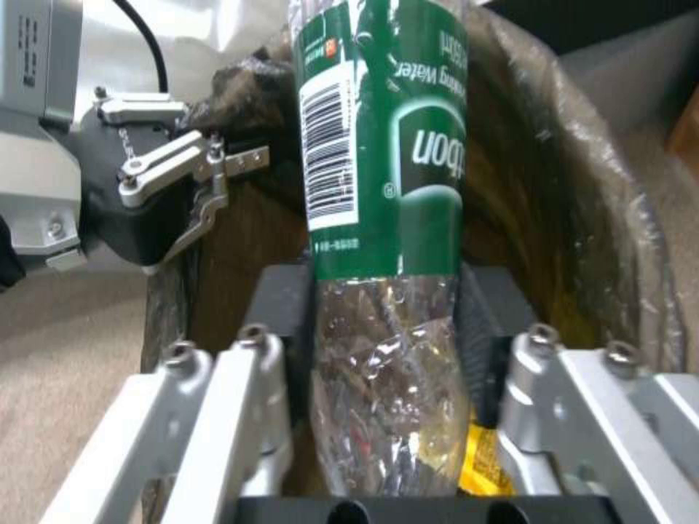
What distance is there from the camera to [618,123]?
2.199 feet

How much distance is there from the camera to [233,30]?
39.0 cm

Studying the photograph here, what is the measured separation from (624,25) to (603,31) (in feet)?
0.104

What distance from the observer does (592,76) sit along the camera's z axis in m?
0.563

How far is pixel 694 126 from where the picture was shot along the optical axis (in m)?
0.619

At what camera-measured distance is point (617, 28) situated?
21.18 inches

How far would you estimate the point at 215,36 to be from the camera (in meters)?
0.391

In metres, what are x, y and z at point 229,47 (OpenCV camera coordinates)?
(-0.134, -0.182, 0.400)

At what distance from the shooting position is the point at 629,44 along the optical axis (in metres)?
0.557

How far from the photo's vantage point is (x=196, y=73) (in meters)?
0.416

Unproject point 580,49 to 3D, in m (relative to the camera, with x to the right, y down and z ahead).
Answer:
(0.369, -0.253, 0.554)
